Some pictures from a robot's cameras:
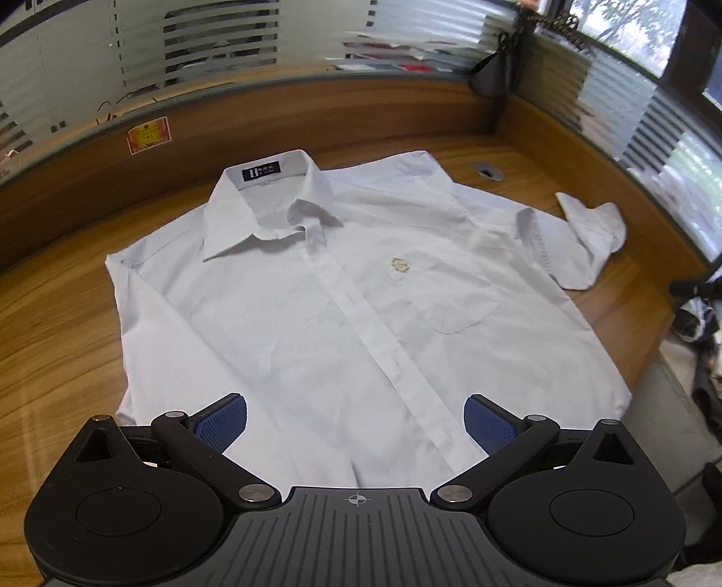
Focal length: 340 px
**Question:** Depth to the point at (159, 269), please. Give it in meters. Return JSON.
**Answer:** {"value_m": 0.352}

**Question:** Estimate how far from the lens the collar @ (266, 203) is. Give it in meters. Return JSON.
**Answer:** {"value_m": 0.429}

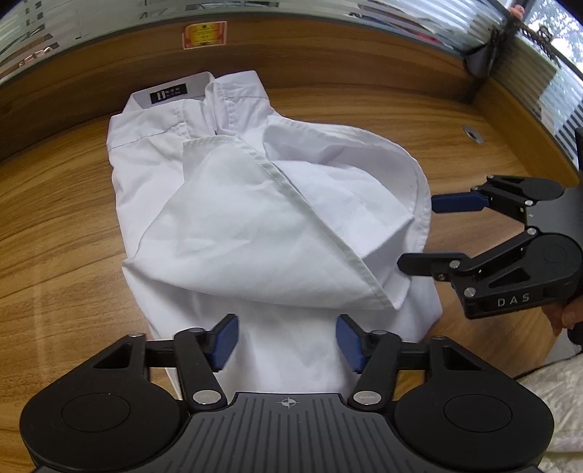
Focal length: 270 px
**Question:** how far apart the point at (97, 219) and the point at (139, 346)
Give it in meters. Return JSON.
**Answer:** {"value_m": 0.233}

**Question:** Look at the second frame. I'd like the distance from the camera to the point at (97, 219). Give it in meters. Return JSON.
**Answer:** {"value_m": 0.239}

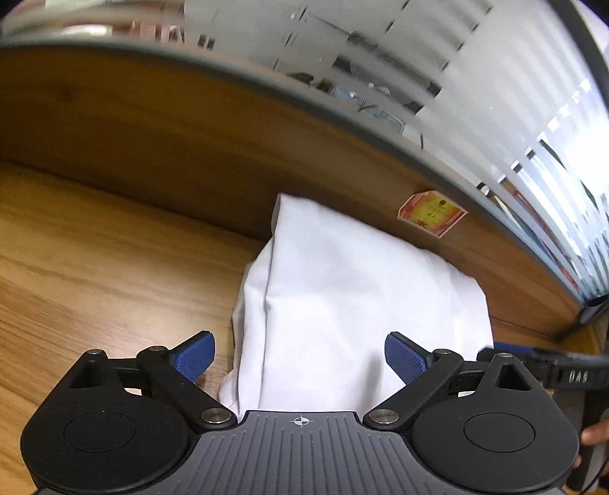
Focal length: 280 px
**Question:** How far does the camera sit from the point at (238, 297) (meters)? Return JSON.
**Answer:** {"value_m": 0.179}

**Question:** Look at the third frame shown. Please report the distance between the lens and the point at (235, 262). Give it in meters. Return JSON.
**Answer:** {"value_m": 0.205}

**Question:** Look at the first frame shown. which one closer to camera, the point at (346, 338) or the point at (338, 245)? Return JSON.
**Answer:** {"value": "point at (346, 338)"}

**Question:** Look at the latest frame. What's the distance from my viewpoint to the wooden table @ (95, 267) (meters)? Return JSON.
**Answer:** {"value_m": 0.148}

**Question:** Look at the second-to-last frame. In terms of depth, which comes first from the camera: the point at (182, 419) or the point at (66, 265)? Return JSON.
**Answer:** {"value": "point at (182, 419)"}

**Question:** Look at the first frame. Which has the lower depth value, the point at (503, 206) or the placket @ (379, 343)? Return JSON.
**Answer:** {"value": "placket @ (379, 343)"}

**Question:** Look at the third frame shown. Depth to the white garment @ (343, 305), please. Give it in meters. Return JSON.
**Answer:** {"value_m": 0.160}

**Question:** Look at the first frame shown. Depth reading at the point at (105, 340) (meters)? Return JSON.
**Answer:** {"value_m": 0.313}

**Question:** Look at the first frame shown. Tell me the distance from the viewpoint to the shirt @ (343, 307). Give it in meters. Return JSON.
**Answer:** {"value_m": 0.355}

